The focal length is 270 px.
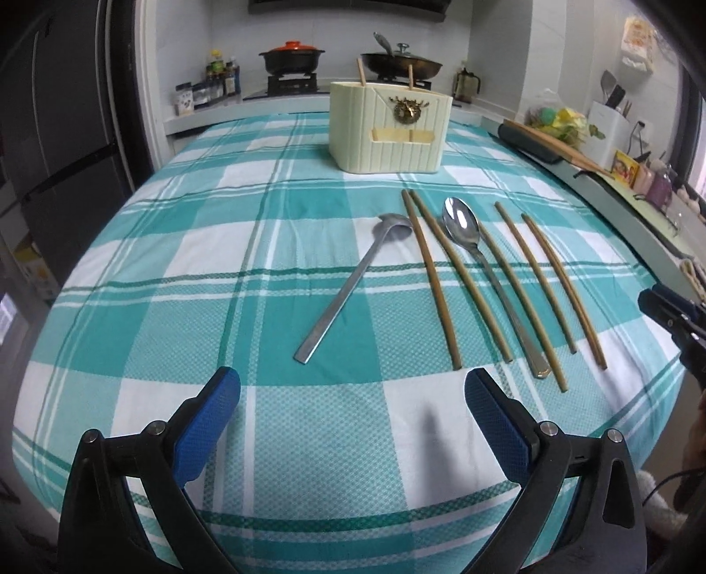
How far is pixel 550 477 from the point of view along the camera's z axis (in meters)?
0.042

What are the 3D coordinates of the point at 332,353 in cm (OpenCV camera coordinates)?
(-1.1, 3.6, 16.0)

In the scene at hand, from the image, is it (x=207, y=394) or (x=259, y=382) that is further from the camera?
(x=259, y=382)

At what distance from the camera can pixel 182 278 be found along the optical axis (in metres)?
0.197

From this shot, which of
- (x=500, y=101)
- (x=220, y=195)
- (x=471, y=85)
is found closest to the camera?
(x=220, y=195)

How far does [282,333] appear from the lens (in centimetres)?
16.9

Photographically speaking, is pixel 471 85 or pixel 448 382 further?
pixel 471 85

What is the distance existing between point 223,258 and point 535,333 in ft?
0.862

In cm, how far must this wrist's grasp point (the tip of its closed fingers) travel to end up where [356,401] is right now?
2.6

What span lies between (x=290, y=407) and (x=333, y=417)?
0.024m

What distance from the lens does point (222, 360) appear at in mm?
151

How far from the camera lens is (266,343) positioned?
0.530ft

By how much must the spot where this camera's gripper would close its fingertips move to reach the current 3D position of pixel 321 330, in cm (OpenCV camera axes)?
(-1.9, -1.1, 4.0)

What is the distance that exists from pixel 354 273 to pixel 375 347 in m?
0.066

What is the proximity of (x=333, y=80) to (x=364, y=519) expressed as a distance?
1421 millimetres

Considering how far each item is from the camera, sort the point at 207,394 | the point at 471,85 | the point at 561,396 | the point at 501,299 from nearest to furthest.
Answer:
the point at 207,394
the point at 561,396
the point at 501,299
the point at 471,85

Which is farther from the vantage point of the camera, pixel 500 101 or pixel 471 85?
pixel 471 85

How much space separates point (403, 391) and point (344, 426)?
0.038m

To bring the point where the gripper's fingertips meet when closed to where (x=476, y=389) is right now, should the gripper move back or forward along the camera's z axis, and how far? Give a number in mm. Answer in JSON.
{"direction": "back", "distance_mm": 33}

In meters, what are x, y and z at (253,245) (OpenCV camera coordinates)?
(-0.087, -0.042, 0.230)

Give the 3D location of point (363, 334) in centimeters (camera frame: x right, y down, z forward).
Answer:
(0.8, 2.6, 17.1)

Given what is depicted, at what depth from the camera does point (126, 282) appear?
0.191 meters

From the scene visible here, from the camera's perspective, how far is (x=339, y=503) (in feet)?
0.325

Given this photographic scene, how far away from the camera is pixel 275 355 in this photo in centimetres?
15.7

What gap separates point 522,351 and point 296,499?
17.0 centimetres

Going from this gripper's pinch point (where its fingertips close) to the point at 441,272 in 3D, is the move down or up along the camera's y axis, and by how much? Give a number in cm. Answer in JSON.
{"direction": "up", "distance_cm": 5.1}

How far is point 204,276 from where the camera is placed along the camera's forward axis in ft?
0.658
